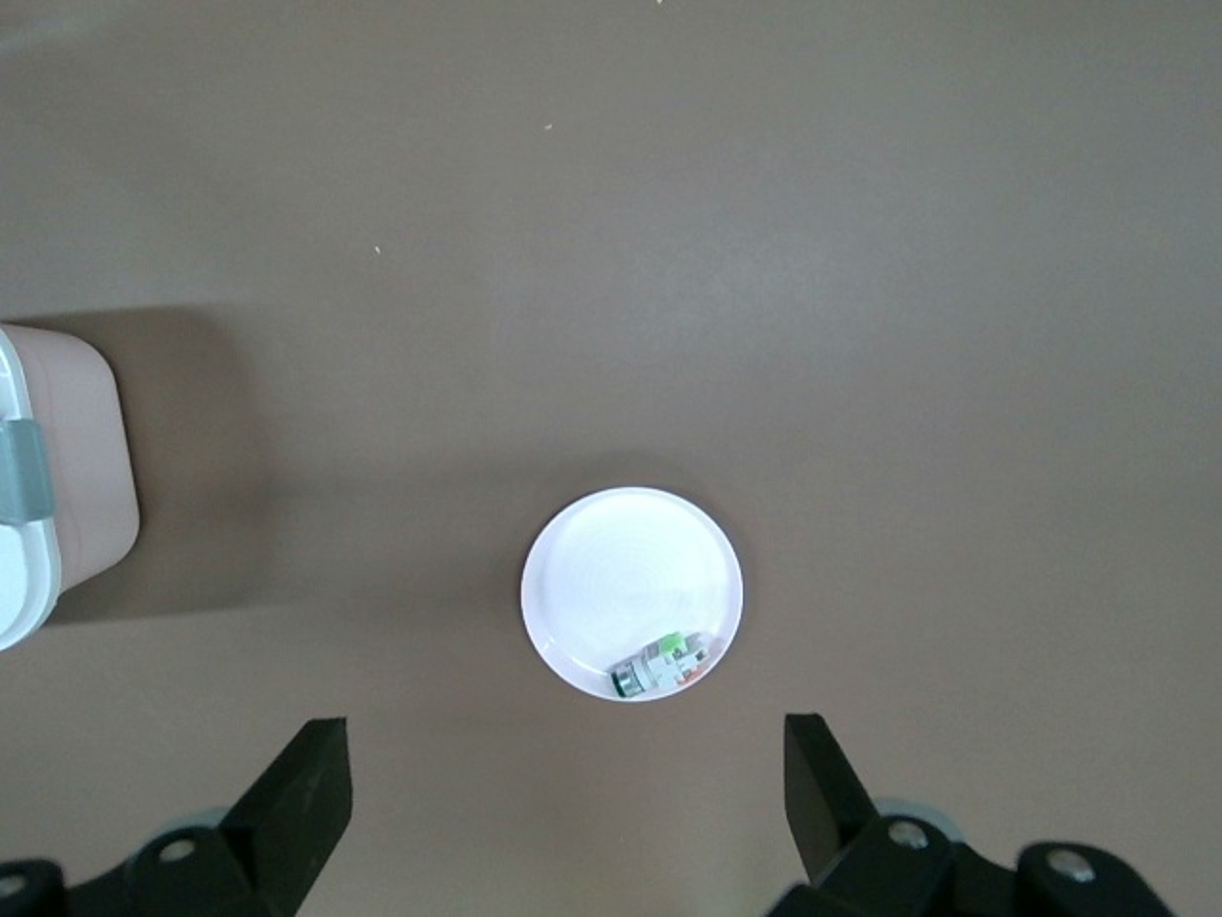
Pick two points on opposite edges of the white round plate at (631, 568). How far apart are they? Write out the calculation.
Real size ≈ 18.4 cm
Edges: (526, 621), (735, 558)
Apparent size = √((735 - 526)² + (621 - 558)²) = 218 px
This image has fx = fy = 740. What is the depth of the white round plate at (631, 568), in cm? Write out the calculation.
Distance from the camera = focal length · real size / apparent size = 740 · 18.4 / 218 = 62.5 cm
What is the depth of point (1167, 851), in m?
0.666
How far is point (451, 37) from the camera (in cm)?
57.3
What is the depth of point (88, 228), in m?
0.592
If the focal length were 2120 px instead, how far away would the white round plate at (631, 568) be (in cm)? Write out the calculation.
Distance from the camera = focal length · real size / apparent size = 2120 · 18.4 / 218 = 178.9 cm
